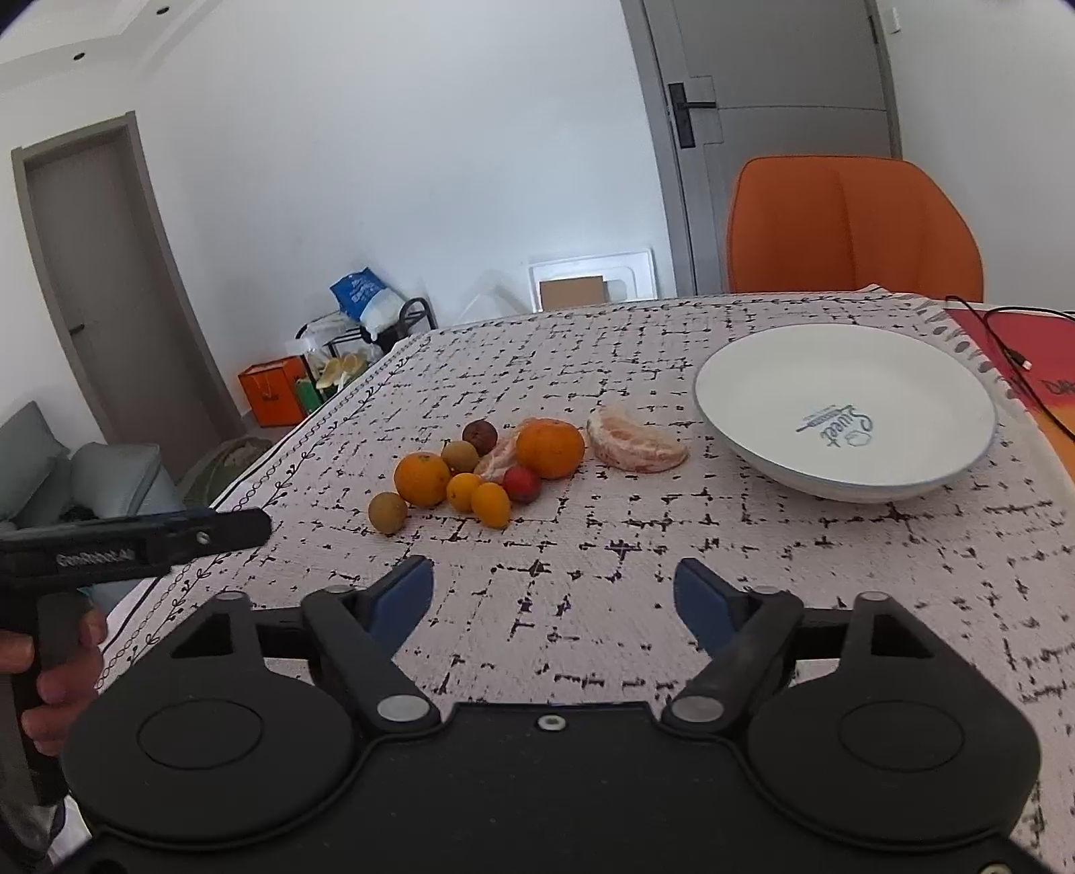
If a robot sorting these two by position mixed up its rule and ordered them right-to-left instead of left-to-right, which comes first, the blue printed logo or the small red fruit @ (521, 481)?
the blue printed logo
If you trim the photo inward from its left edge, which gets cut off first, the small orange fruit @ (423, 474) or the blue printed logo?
the small orange fruit
